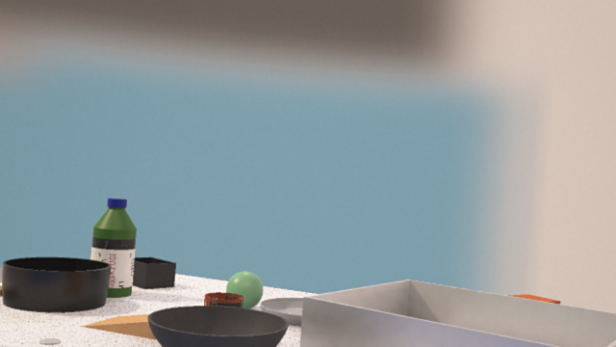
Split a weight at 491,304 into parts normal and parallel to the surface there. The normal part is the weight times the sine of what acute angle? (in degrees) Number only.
0

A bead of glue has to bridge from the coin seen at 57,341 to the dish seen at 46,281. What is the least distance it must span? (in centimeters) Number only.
14.6

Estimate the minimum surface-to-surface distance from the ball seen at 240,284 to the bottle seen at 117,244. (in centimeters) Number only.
15.7

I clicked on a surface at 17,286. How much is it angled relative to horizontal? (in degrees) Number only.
87

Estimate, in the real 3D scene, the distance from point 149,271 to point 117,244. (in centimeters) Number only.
11.4

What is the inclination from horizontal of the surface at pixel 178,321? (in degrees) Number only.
60

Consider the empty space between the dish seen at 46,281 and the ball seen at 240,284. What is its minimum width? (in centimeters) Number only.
17.0

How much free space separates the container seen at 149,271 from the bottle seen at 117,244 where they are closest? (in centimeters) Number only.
4.1

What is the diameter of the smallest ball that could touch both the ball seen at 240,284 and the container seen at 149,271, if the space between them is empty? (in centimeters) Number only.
17.0

